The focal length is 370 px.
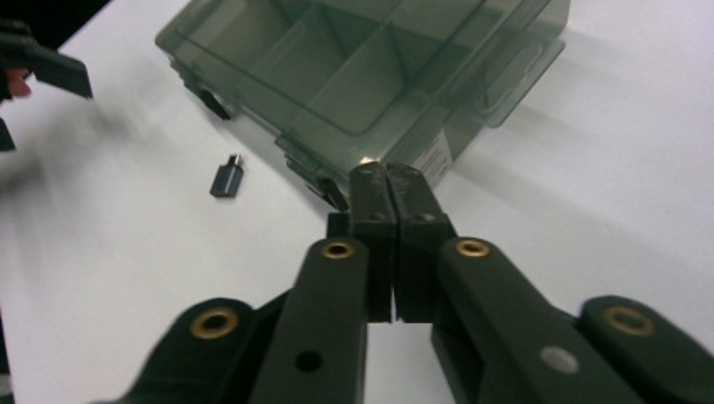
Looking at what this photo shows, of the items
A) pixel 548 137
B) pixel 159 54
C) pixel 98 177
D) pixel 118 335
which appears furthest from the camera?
pixel 159 54

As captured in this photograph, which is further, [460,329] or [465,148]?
[465,148]

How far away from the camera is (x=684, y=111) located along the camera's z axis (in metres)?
0.136

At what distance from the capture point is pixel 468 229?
147 millimetres

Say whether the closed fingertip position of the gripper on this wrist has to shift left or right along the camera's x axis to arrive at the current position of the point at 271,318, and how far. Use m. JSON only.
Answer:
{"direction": "left", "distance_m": 0.024}

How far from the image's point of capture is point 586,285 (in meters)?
0.123

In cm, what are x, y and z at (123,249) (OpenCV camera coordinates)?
(-14.2, 2.9, 22.3)

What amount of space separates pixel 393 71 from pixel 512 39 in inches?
2.20

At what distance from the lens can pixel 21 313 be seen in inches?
9.23

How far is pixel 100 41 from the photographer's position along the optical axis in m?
0.392

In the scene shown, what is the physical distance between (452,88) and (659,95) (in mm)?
87

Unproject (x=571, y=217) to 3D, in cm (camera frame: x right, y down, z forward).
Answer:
(7.9, 0.6, 13.4)

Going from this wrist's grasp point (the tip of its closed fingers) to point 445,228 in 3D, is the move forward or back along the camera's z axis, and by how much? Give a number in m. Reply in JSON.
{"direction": "back", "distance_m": 0.034}

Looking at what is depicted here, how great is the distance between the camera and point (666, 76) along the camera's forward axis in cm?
14.4

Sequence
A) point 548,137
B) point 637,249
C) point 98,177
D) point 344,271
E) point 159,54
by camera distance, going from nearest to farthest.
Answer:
point 344,271 → point 637,249 → point 548,137 → point 98,177 → point 159,54

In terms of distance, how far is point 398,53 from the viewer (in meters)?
0.169

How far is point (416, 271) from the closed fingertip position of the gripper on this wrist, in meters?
0.034

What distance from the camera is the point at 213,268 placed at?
189 mm

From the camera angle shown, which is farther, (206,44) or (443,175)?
(206,44)

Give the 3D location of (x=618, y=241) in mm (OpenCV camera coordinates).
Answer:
(90, 14, 125)

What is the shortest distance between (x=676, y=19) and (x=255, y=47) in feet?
0.685

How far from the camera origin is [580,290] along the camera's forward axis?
123mm

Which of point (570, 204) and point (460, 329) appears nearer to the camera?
point (460, 329)

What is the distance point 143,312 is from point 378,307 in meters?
0.165

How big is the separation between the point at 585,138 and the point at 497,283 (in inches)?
4.46

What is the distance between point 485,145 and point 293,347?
0.447ft

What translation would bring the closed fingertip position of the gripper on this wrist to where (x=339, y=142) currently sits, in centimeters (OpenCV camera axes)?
(-1.5, -2.8, 1.9)
